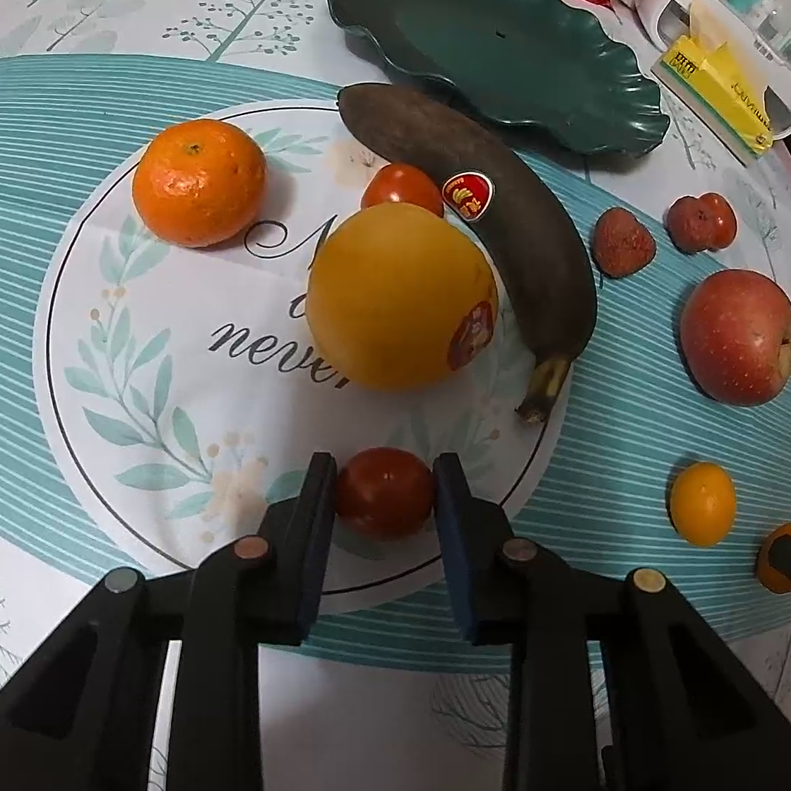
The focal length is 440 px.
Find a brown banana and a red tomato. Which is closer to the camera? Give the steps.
Brown banana: pixel (492, 197), depth ~ 14.3 cm
Red tomato: pixel (383, 492), depth ~ 10.9 cm
Depths: 10.9 < 14.3
Closer: red tomato
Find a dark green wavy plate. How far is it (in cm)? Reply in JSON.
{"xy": [492, 44], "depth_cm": 21.5}
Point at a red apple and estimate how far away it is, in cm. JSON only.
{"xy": [737, 335], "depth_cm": 13.4}
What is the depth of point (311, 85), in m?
0.178
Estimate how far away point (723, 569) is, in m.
0.148
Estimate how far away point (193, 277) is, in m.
0.138
